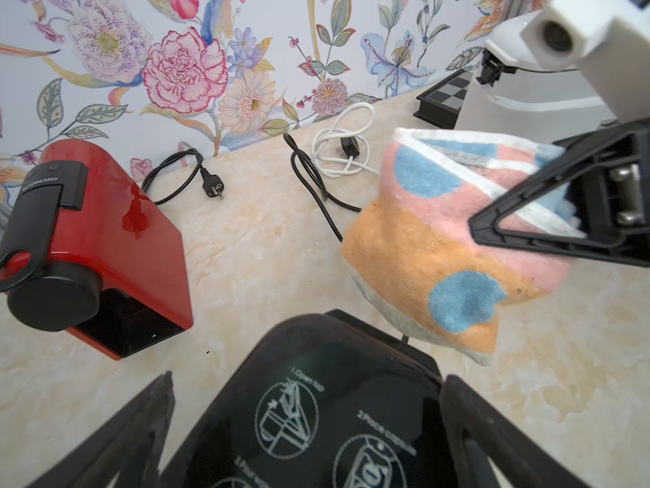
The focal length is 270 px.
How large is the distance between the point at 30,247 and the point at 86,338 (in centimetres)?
13.6

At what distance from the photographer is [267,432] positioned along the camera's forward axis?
96 mm

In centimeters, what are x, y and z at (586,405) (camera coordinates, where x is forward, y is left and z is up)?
(30.0, -26.6, -15.4)

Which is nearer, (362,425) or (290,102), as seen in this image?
(362,425)

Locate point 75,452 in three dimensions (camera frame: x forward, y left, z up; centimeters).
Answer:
(6.0, 5.7, -4.5)

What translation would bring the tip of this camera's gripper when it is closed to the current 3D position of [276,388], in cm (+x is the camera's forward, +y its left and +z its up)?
(0.9, 1.3, -0.3)

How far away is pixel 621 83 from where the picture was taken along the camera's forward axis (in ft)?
0.491

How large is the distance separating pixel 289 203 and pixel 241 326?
0.217 m

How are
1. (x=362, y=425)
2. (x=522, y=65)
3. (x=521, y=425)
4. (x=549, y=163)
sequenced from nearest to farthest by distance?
(x=362, y=425)
(x=549, y=163)
(x=522, y=65)
(x=521, y=425)

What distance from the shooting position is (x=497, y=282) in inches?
6.18

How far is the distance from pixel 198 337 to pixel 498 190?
0.366 metres

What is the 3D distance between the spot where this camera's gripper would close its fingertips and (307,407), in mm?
8

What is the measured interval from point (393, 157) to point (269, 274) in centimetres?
28.1

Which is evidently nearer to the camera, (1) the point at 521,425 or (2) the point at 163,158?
(1) the point at 521,425

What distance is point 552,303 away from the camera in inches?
14.22

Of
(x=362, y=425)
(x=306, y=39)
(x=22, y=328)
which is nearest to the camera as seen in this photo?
(x=362, y=425)

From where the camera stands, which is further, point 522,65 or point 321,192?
point 321,192

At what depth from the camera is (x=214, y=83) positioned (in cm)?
52.0

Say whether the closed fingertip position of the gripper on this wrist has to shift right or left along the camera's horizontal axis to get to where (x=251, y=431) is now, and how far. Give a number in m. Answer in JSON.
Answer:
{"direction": "left", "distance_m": 0.020}

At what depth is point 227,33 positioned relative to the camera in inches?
18.73

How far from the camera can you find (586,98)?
27.7 centimetres

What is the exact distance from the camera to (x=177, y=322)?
34.4 centimetres

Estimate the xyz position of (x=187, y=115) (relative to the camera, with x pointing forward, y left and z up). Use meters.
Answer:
(0.538, 0.284, 0.247)

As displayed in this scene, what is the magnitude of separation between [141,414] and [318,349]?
62mm

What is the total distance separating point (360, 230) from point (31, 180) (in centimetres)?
32.6

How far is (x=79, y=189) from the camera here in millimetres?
263

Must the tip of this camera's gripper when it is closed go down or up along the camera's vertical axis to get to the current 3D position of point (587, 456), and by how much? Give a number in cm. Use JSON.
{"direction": "down", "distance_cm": 13.8}
